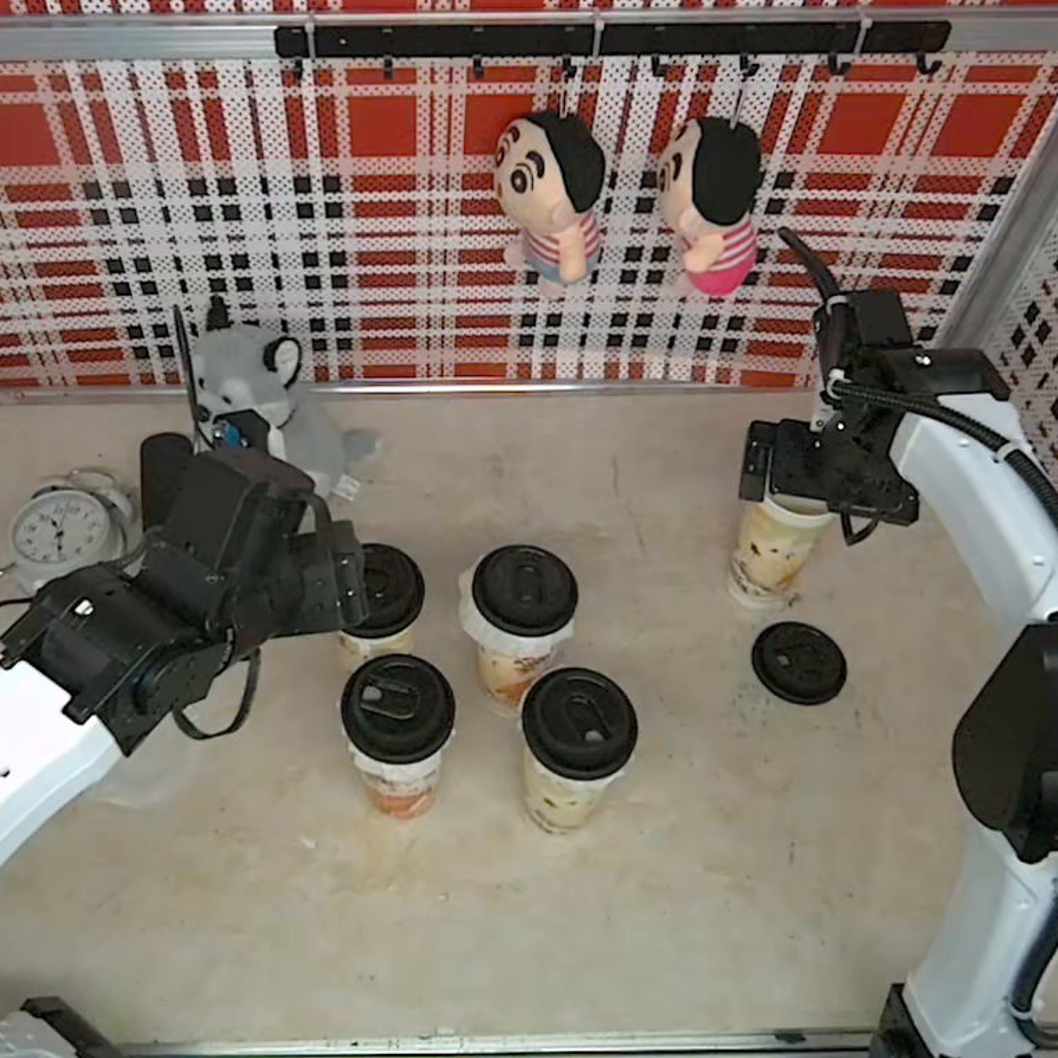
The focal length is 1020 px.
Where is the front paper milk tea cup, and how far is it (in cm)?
(358, 649), 85.0 cm
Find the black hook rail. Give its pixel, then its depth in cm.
(840, 42), 90.8 cm
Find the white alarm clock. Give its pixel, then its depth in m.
(77, 521), 1.064 m
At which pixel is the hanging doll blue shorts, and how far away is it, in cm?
(550, 167), 92.9 cm
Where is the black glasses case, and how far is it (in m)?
(165, 464), 1.156 m
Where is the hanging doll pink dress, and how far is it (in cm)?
(712, 174), 93.5 cm
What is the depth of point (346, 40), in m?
0.901
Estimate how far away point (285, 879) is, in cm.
87.5
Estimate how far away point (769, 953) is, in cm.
83.3
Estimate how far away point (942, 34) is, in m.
0.905
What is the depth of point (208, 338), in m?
1.000
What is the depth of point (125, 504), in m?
1.078
